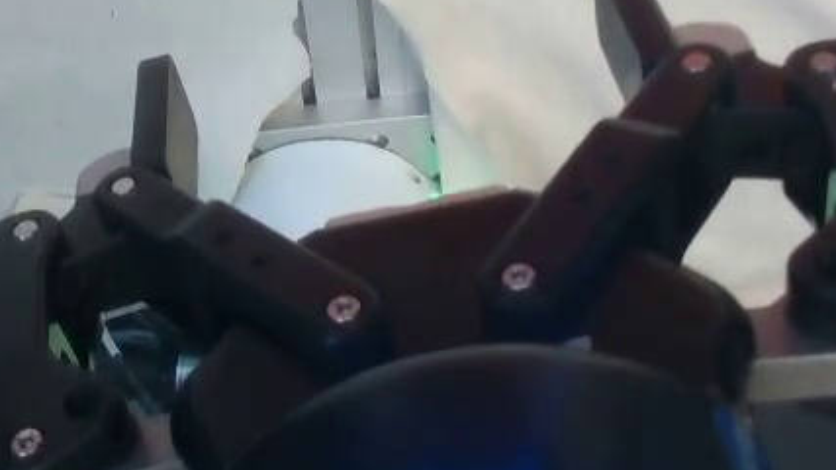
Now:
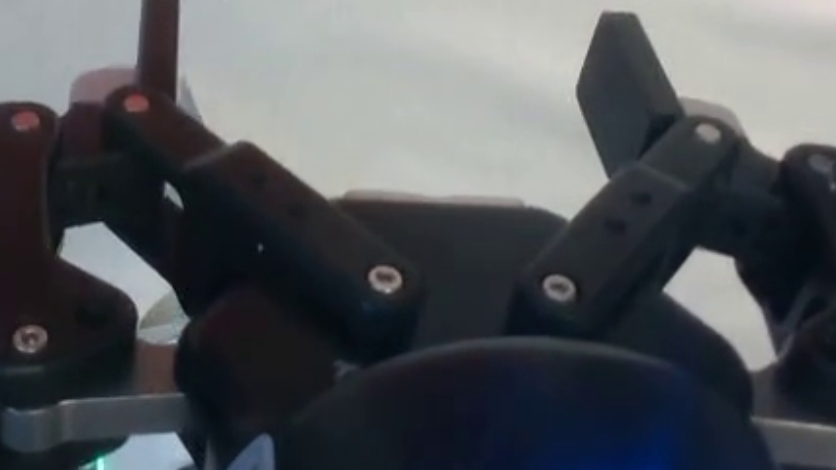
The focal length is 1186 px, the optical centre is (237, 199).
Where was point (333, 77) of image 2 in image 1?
out of view
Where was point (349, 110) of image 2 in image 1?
out of view
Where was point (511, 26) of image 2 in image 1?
out of view
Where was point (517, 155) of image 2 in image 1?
out of view
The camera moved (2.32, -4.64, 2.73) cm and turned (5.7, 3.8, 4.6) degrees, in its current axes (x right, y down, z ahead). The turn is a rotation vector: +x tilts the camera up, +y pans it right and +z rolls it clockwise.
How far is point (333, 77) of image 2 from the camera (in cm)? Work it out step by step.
Same point in image 1: out of view, so can't triangulate
Estimated depth ≈ 61.7 cm
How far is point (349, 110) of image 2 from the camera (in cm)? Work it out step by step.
Same point in image 1: out of view, so can't triangulate
Estimated depth ≈ 63.3 cm
